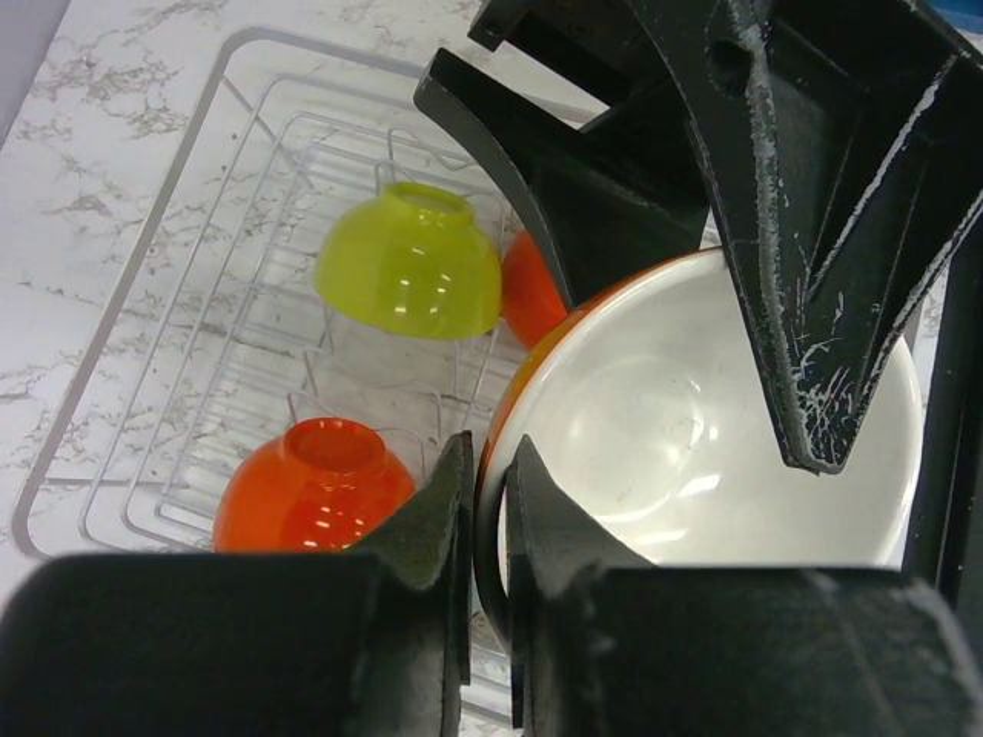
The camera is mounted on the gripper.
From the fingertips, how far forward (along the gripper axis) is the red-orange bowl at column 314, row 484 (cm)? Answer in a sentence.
The along-axis distance from the fingertips to the red-orange bowl at column 314, row 484 works out to 6.1 centimeters.
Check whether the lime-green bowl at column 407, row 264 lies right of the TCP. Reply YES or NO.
NO
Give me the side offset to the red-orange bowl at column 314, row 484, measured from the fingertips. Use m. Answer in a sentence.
Measured sideways from the fingers, the position of the red-orange bowl at column 314, row 484 is 0.088 meters left.
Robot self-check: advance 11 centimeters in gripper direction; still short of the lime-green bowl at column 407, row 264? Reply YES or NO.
YES
